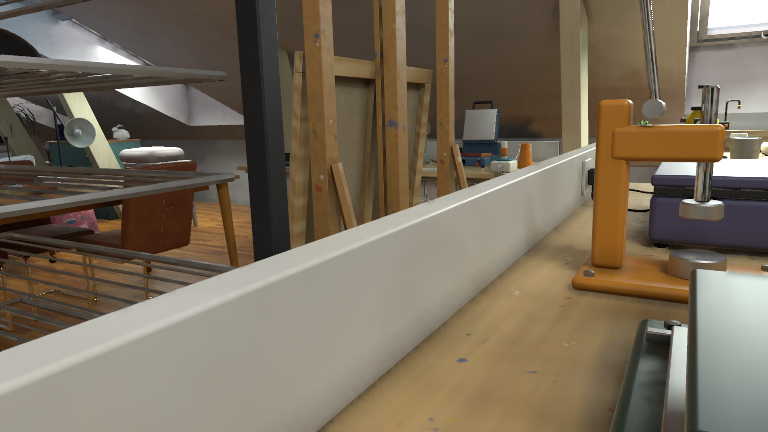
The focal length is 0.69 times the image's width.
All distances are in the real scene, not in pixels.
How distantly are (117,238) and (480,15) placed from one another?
243.5 cm

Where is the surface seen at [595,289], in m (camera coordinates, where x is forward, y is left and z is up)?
(0.675, -0.267, -0.093)

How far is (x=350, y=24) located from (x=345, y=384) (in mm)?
3447

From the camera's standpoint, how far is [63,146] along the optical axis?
634.6 centimetres

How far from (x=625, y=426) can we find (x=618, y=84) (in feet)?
12.628

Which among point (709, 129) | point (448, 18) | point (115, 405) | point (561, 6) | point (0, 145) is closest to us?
point (115, 405)

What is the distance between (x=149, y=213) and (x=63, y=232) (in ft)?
2.471

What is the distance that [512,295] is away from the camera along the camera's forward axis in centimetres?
68.0

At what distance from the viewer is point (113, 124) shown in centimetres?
722.6

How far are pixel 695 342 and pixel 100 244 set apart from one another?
3.062 metres

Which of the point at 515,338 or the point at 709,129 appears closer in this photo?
the point at 515,338

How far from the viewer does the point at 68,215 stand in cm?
475.3

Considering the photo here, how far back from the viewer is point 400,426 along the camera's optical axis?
0.400 meters

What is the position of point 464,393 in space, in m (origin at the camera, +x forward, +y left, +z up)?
(0.444, -0.067, -0.147)

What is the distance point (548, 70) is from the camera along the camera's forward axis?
146.05 inches

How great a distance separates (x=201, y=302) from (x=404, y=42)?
1083 millimetres

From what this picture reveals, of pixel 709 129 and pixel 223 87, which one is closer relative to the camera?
pixel 709 129

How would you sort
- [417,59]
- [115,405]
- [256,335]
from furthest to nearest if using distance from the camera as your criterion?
[417,59] > [256,335] > [115,405]

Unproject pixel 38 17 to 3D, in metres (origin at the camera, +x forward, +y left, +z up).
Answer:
(5.046, 3.259, 1.873)

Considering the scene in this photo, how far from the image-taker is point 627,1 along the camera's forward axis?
2.834 m

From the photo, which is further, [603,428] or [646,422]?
[603,428]

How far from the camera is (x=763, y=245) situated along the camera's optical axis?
2.654 ft

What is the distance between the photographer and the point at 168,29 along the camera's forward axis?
4106 mm
